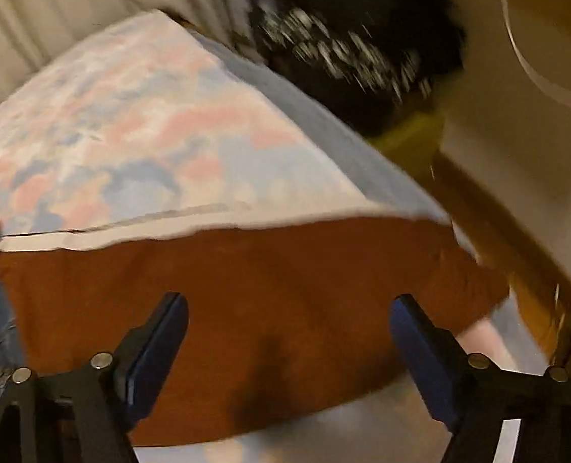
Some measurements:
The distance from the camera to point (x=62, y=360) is 22 cm.
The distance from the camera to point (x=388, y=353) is 20 cm.
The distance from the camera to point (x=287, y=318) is 23 cm.
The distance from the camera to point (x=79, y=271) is 28 cm.
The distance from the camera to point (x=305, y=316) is 22 cm.
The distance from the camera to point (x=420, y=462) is 15 cm.
